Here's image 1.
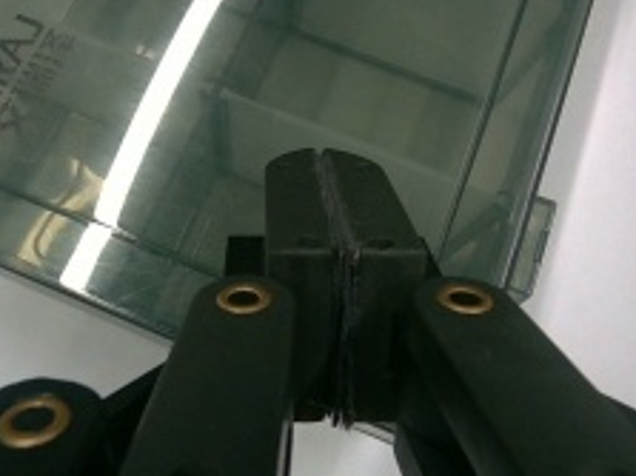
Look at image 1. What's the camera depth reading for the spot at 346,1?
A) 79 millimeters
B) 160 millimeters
B
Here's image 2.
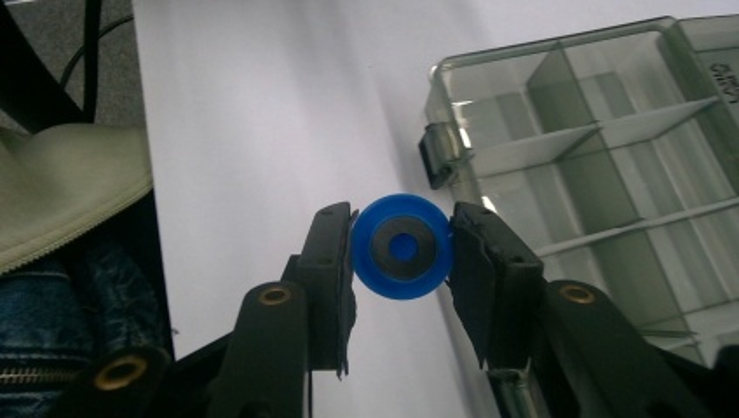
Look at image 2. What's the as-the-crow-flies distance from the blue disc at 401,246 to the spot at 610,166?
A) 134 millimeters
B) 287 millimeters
A
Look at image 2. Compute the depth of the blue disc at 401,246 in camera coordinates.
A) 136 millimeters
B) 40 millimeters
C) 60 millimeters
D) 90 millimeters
D
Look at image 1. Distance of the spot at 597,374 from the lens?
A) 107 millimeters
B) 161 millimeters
B
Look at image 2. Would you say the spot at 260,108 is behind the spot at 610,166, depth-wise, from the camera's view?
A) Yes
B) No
A
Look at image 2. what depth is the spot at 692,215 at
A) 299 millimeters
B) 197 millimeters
B
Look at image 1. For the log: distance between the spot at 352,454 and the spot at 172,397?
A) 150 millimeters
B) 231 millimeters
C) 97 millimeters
C
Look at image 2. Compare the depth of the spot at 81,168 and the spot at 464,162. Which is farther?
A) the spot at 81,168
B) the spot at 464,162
A
